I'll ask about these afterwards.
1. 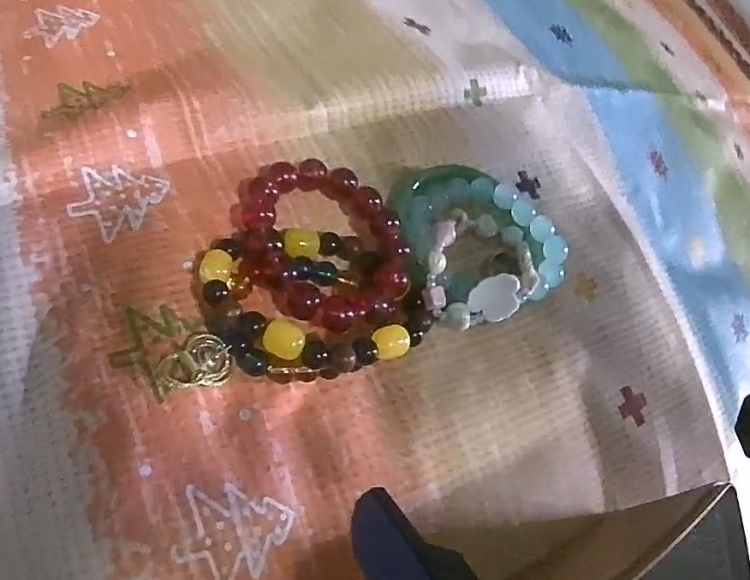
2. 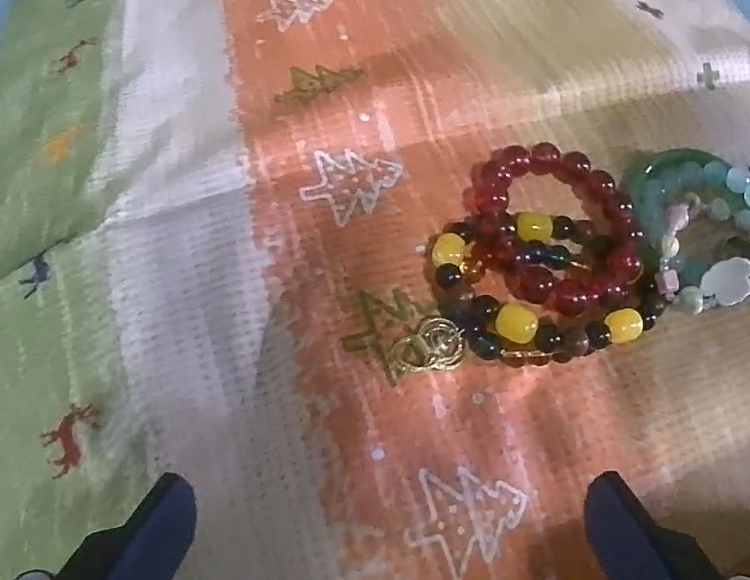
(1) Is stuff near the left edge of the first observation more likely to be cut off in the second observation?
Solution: no
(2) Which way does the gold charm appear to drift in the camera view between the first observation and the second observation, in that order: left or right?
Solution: right
